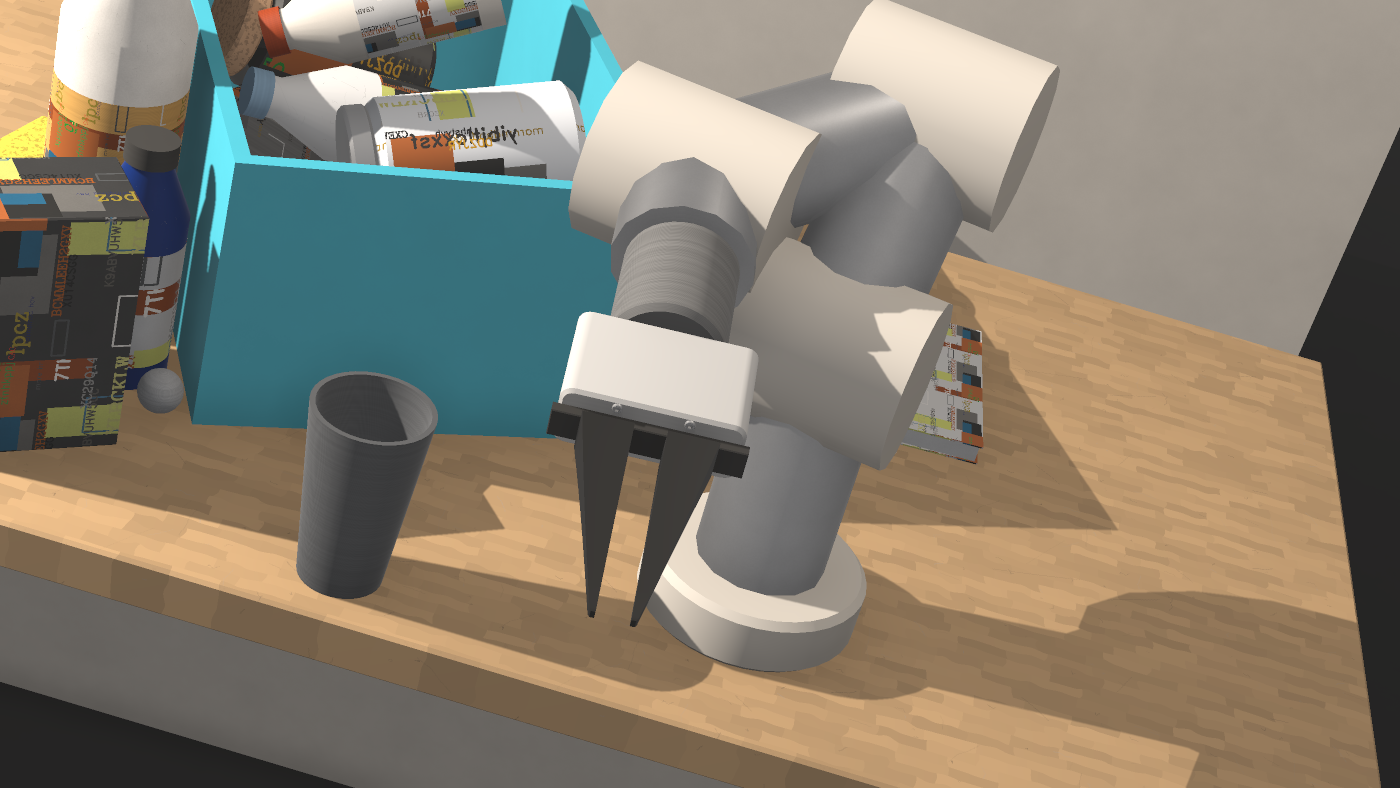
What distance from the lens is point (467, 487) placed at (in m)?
1.391

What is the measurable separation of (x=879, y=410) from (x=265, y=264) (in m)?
0.353

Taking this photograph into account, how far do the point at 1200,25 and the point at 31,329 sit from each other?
92.1 centimetres

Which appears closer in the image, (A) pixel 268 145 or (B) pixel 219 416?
(B) pixel 219 416

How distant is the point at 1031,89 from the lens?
1255 millimetres

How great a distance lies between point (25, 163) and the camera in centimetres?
128.1

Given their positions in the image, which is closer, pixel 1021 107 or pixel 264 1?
pixel 1021 107

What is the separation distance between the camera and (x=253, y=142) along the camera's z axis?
5.156 ft

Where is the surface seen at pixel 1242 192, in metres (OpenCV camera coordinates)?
(0.414, -0.154, 1.857)

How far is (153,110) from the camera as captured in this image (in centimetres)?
136.1

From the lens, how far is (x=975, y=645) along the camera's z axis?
1.384 m

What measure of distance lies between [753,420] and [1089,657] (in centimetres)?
27.2

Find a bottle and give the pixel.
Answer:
(372, 25)

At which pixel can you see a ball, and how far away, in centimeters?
[160,390], 136.0 centimeters

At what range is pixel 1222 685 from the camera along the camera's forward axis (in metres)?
1.411

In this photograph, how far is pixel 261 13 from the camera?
1506 mm

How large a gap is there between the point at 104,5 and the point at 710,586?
0.458 meters

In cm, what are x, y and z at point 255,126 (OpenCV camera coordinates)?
(-28.6, -17.2, 156.6)

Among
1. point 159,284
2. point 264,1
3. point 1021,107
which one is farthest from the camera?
point 264,1
